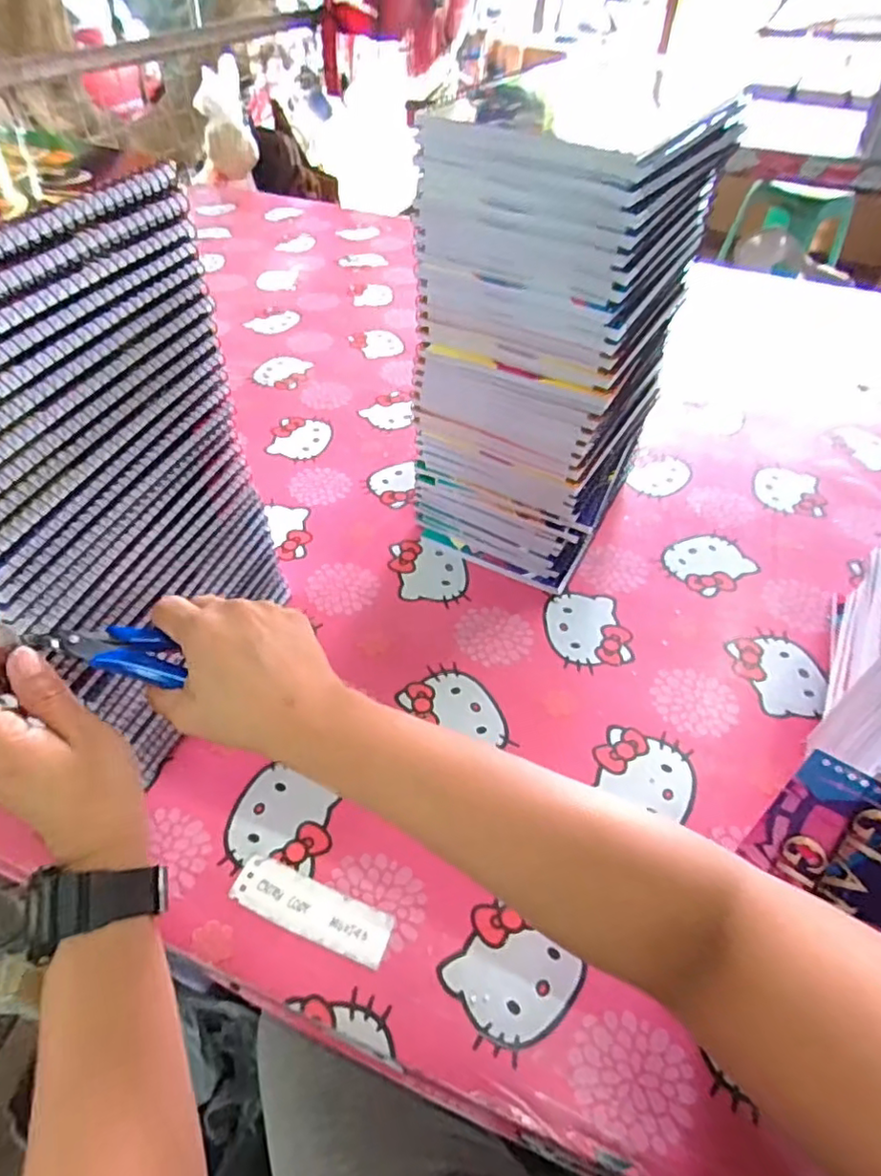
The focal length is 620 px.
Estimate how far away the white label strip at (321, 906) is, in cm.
40.0
